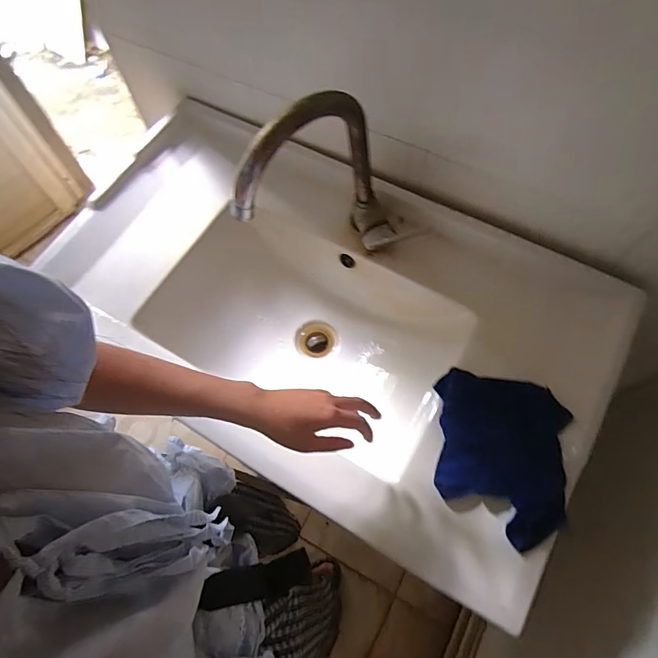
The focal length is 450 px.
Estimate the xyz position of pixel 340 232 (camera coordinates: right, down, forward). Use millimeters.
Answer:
(19, -155, 718)

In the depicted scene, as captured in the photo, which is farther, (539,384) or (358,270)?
(358,270)

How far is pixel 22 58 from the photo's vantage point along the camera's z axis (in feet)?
6.647

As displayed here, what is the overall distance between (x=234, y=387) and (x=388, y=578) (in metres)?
1.017

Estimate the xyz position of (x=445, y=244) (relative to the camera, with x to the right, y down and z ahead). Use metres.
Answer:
(0.175, -0.127, 0.672)

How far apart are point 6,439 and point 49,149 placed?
5.365ft

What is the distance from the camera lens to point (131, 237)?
73.2 centimetres

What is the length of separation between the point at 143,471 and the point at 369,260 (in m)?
0.494

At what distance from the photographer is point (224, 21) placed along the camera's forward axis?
64.3 centimetres

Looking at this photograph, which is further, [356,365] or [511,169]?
[356,365]

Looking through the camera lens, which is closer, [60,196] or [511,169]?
[511,169]

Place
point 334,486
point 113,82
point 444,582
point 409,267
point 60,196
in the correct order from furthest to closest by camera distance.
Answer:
point 113,82 → point 60,196 → point 409,267 → point 334,486 → point 444,582

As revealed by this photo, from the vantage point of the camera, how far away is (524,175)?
0.573 m

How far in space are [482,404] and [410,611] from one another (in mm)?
848

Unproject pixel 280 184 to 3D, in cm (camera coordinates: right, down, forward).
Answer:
(-7.9, -23.4, 72.6)

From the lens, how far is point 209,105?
0.763m

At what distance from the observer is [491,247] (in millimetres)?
656

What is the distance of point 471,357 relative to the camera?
2.024 ft

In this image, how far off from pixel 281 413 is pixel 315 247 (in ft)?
1.226

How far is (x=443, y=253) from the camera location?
2.201 feet

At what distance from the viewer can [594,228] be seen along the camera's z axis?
575 mm

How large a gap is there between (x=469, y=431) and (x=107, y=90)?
7.332 ft

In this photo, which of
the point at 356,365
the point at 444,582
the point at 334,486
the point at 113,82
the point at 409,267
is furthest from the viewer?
the point at 113,82
